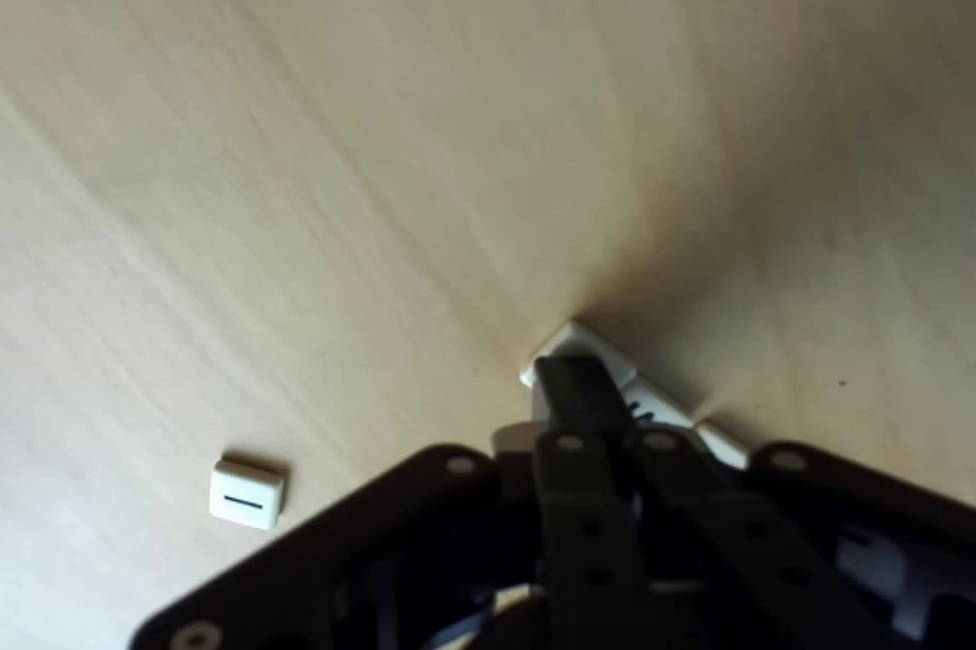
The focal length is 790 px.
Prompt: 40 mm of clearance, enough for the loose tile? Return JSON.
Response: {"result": true}

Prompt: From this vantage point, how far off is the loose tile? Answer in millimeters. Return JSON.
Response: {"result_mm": 206}

